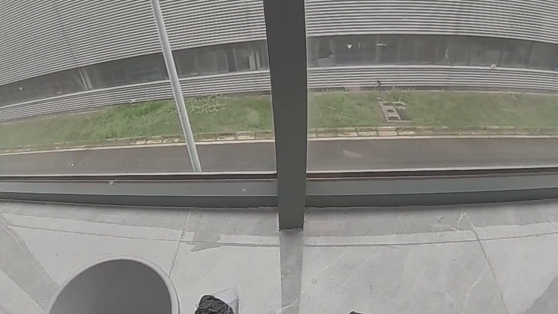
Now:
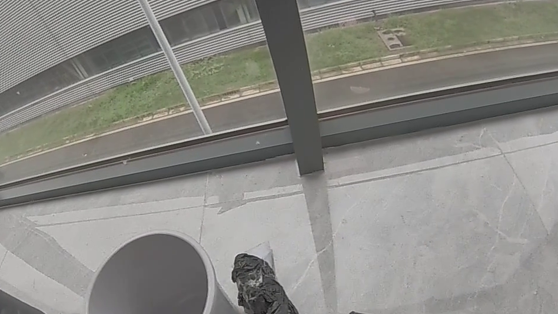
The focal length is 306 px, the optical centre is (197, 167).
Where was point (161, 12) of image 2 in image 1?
[176, 43]
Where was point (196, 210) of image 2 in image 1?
[171, 244]
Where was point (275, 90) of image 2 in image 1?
[269, 140]
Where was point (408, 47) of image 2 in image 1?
[405, 121]
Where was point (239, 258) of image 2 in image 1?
[205, 299]
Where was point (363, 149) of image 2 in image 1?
[344, 215]
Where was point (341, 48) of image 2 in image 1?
[341, 112]
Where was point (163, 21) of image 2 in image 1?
[177, 52]
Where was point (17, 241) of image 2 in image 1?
out of view
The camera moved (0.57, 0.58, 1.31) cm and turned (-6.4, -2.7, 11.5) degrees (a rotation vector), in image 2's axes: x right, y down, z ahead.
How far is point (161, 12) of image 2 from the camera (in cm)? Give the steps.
Match in image 1: (176, 43)
Lens distortion: too large to triangulate
Depth by eye ≈ 64.0 cm
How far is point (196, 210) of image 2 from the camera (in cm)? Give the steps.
Match in image 1: (171, 244)
Lens distortion: small
Without the rotation = (171, 244) rotated by (6.4, 2.7, -11.5) degrees = (198, 211)
Disparity in x = 198 - 196 = 2 px, too small to triangulate
Depth by eye ≈ 81.8 cm
